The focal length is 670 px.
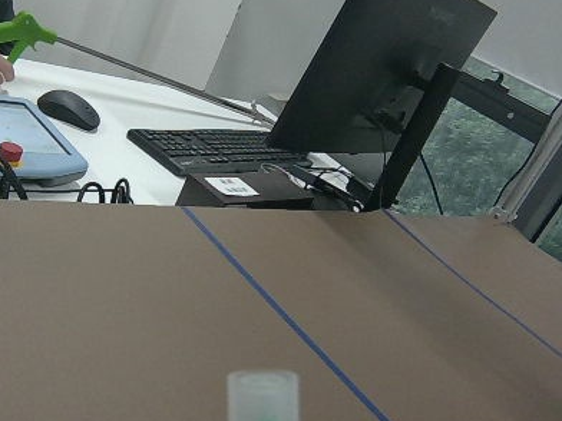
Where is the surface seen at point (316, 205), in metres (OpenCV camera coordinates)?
(0.058, -0.009, 1.128)

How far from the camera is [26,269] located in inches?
20.28

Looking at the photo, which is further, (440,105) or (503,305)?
(440,105)

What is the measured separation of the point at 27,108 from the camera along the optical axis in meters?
0.980

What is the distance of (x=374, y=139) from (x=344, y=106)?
15.9 centimetres

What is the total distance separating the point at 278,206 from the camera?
101.3 centimetres

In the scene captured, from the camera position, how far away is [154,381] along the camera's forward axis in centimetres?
47.4

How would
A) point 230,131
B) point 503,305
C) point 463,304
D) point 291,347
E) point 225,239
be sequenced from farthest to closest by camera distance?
point 230,131, point 503,305, point 463,304, point 225,239, point 291,347

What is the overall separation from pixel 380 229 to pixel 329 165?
50.0 cm

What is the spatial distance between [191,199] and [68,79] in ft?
1.656

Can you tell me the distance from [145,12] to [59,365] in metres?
2.329

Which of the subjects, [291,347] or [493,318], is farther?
[493,318]

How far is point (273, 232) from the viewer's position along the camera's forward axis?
797 mm

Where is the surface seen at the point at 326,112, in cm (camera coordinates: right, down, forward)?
(6.8, -15.0, 102.4)

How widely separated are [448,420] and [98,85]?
986 mm

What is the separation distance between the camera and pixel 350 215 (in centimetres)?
96.8

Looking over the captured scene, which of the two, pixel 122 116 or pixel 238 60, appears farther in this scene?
pixel 238 60

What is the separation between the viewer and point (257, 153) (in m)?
1.318

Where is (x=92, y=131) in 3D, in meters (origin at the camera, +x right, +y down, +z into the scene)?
(-0.317, -0.134, 1.094)

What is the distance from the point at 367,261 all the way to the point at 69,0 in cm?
206.0

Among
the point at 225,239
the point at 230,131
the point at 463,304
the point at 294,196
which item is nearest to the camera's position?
the point at 225,239

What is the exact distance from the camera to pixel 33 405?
402 mm

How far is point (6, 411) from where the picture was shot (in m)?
0.389
